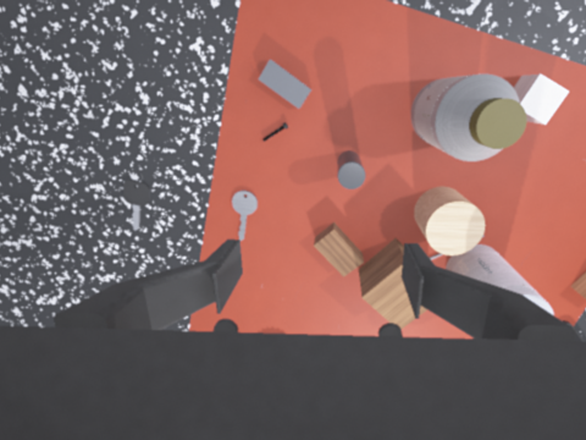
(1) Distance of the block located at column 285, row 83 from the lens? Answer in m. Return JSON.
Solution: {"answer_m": 0.30}
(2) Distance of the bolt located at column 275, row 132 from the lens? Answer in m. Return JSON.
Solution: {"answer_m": 0.33}
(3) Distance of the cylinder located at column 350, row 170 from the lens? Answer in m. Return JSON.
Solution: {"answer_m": 0.28}
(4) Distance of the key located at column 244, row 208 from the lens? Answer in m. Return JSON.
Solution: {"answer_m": 0.36}
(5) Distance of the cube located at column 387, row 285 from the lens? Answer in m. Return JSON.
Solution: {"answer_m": 0.31}
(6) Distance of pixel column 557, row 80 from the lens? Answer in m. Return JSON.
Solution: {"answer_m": 0.28}
